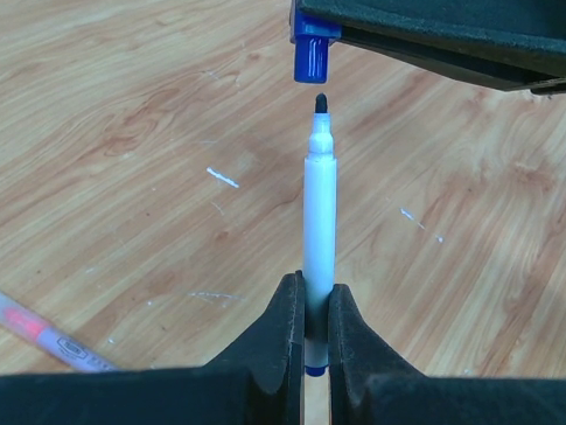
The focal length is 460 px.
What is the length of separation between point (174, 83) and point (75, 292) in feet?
0.600

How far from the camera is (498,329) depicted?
0.312 m

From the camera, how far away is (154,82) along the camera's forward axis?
36.9cm

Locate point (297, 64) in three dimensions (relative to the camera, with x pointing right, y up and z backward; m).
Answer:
(0.004, 0.038, -0.120)

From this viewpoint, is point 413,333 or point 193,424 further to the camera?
point 413,333

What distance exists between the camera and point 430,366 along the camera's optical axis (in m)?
0.287

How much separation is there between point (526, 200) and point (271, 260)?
0.243 m

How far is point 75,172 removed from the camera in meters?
0.312

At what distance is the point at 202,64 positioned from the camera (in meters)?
0.390

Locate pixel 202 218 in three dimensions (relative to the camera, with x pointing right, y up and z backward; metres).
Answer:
(-0.054, -0.005, -0.313)

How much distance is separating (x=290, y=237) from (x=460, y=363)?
0.144m

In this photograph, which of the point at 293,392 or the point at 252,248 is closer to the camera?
the point at 293,392

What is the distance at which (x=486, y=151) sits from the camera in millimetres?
411

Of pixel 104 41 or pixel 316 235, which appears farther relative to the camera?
pixel 104 41

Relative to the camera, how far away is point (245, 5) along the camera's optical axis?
44.5cm

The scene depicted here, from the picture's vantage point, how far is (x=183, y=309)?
0.277 meters

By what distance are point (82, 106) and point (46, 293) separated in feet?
0.470

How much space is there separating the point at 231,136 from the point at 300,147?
0.178 feet

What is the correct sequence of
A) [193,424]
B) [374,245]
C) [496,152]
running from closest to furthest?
[193,424], [374,245], [496,152]

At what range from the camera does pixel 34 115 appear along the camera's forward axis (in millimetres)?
330

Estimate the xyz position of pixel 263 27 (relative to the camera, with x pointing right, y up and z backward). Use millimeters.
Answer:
(-18, 171, -433)

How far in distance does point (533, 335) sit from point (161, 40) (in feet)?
1.236

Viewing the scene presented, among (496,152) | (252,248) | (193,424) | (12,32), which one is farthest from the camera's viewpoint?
(496,152)
